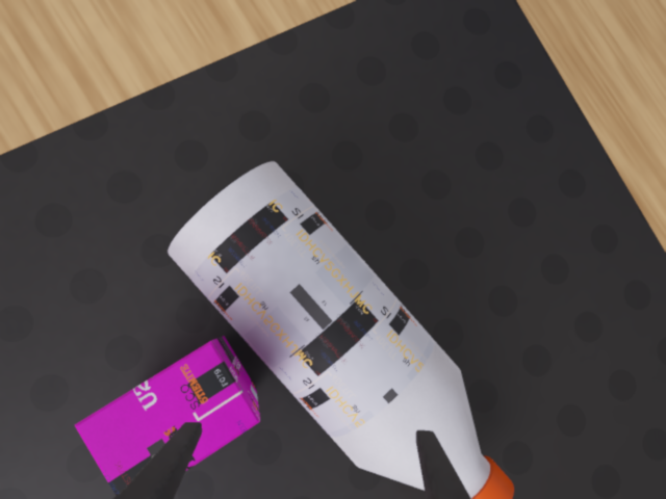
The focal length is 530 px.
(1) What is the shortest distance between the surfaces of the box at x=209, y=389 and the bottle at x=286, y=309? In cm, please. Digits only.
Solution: 0.7
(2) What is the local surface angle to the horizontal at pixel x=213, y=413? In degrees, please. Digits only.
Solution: 0
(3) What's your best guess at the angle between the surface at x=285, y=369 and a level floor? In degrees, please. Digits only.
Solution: 60
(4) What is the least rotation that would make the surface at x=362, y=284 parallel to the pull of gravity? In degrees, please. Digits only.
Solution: 51
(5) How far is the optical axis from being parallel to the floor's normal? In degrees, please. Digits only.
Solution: 12
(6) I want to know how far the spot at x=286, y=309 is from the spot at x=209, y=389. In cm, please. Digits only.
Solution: 4.8
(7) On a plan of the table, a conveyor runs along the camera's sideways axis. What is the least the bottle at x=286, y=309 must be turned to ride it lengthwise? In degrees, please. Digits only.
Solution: 48
